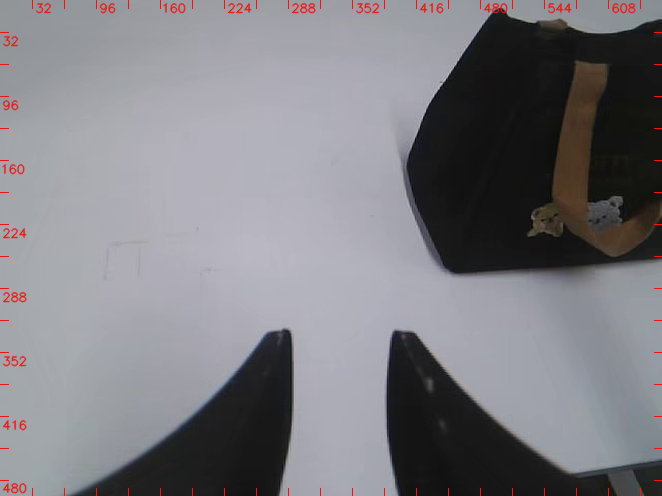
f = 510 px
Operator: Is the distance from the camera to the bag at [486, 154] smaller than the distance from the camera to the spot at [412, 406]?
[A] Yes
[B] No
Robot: B
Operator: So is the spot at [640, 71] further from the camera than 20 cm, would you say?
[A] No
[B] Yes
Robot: B
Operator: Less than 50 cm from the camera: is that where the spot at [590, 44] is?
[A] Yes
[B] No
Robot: A
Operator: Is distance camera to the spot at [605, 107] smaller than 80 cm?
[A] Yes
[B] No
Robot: A
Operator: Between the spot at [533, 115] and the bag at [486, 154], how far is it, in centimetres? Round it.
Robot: 4 cm
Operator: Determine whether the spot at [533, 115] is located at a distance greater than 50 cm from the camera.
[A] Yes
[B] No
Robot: B
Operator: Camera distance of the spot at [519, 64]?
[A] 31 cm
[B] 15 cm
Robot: A
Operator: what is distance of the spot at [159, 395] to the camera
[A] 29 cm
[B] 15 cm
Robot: A
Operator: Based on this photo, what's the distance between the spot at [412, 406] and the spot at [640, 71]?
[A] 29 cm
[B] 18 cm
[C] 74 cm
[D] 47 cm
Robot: A
